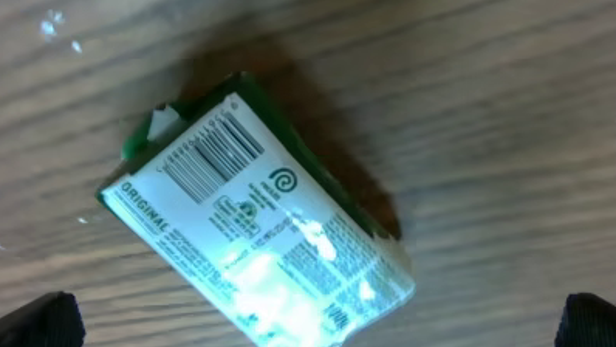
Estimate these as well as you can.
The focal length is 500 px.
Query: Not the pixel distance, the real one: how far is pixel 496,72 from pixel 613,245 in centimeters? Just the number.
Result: 8.7
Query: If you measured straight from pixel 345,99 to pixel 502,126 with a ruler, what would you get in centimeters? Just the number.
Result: 5.3
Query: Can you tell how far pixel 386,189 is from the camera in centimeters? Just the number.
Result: 17.7
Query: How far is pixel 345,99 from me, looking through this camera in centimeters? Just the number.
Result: 16.1
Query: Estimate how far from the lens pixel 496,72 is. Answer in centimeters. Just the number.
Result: 15.6
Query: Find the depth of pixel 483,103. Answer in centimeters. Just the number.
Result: 16.1
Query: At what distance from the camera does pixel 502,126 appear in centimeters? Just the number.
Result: 16.5
